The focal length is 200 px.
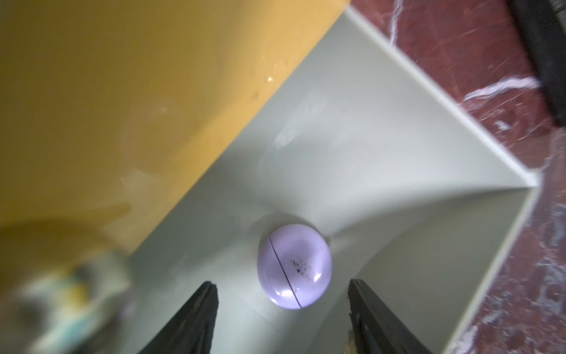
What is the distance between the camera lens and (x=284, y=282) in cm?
12.2

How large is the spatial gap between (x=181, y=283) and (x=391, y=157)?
15.0 centimetres

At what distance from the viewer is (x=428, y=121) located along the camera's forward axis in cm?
8.9

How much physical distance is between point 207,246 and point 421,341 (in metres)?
0.124

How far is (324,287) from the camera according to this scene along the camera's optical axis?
127 millimetres

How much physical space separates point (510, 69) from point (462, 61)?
0.053m

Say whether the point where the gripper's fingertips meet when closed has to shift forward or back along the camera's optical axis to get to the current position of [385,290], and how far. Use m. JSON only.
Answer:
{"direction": "forward", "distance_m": 0.021}

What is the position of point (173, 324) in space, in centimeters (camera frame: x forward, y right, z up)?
(6.6, -3.7, -4.7)

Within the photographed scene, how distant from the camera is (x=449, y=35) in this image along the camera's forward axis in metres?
0.193

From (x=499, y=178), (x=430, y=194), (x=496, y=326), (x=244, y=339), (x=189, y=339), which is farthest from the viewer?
(x=496, y=326)

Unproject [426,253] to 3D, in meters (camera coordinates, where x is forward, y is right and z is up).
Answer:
(0.109, 0.079, -0.040)

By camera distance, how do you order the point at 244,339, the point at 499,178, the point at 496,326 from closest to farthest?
the point at 499,178 < the point at 244,339 < the point at 496,326

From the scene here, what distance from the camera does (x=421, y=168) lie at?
0.106 m

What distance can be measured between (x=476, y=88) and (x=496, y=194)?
15.7 cm

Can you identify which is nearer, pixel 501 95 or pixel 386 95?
pixel 386 95

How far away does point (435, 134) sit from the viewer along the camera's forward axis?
0.300ft

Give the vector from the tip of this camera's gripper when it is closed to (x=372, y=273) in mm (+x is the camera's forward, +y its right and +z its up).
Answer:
(38, 60, -11)

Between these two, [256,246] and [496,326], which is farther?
[496,326]

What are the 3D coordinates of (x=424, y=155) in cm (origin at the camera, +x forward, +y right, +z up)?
(10.1, 7.2, 1.0)

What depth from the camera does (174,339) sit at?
61 millimetres

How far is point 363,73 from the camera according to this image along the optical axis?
0.295ft

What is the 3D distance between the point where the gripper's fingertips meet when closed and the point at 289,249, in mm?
30

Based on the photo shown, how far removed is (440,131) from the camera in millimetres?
89

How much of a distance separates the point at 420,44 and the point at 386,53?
6.18 inches

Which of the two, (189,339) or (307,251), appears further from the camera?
(307,251)

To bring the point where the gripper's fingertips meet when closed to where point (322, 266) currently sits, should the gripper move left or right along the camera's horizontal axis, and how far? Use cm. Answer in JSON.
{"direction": "right", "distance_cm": 2.5}

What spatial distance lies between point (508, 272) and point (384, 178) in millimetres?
179
